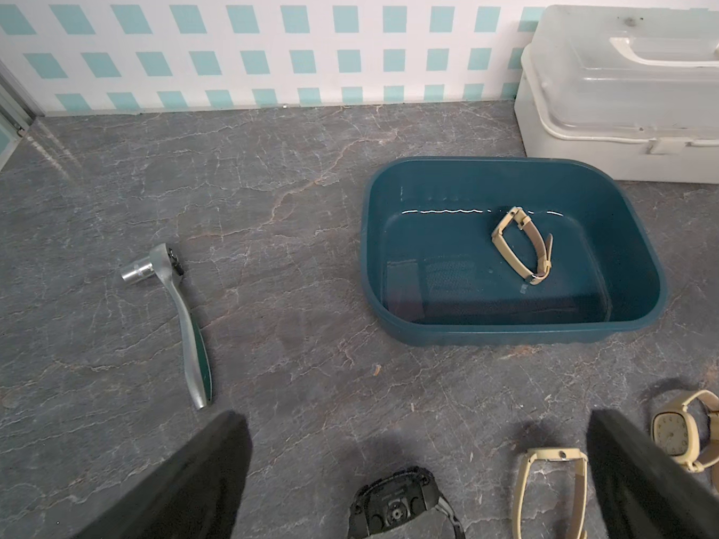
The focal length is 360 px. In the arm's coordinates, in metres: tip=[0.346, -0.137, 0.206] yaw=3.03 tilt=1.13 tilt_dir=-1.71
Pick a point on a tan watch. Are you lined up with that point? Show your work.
Tan watch: pixel (676, 433)
Going straight down, the gripper lands at: (398, 486)
Gap right in the picture ≈ 0.210 m
Gap up in the picture ≈ 0.033 m
Picture right, in the arm's axes = (cos(yaw), sin(yaw)) = (cos(3.03), sin(3.03)) = (-0.994, 0.111)
Picture up, in the arm's axes = (-sin(yaw), cos(yaw)) = (-0.111, -0.994)
Move = gap right × picture right + gap up × picture up = 0.210 × (-0.994, 0.111) + 0.033 × (-0.111, -0.994) = (-0.212, -0.009) m
Goal = tip + move = (0.346, -0.137) + (-0.212, -0.009) = (0.134, -0.146) m
Distance to move = √((-0.212)² + (-0.009)²) = 0.212 m
Lined up (within 0.02 m)? 0.212 ≥ 0.02, so no
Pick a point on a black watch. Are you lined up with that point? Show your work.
Black watch: pixel (402, 495)
Going straight down, the gripper lands at: (398, 486)
Gap right in the picture ≈ 0.004 m
Gap up in the picture ≈ -0.005 m
Picture right, in the arm's axes = (cos(yaw), sin(yaw)) = (cos(3.03), sin(3.03)) = (-0.994, 0.111)
Picture up, in the arm's axes = (-sin(yaw), cos(yaw)) = (-0.111, -0.994)
Move = gap right × picture right + gap up × picture up = 0.004 × (-0.994, 0.111) + (-0.005) × (-0.111, -0.994) = (-0.003, 0.005) m
Goal = tip + move = (0.346, -0.137) + (-0.003, 0.005) = (0.343, -0.132) m
Distance to move = √((-0.003)² + 0.005²) = 0.006 m
Lined up (within 0.02 m)? 0.006 < 0.02, so yes
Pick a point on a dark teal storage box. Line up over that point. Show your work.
Dark teal storage box: pixel (445, 292)
Going straight down, the gripper lands at: (398, 486)
Gap right in the picture ≈ 0.043 m
Gap up in the picture ≈ 0.145 m
Picture right, in the arm's axes = (cos(yaw), sin(yaw)) = (cos(3.03), sin(3.03)) = (-0.994, 0.111)
Picture up, in the arm's axes = (-sin(yaw), cos(yaw)) = (-0.111, -0.994)
Move = gap right × picture right + gap up × picture up = 0.043 × (-0.994, 0.111) + 0.145 × (-0.111, -0.994) = (-0.059, -0.139) m
Goal = tip + move = (0.346, -0.137) + (-0.059, -0.139) = (0.287, -0.276) m
Distance to move = √((-0.059)² + (-0.139)²) = 0.151 m
Lined up already (within 0.02 m)? 0.151 ≥ 0.02, so no
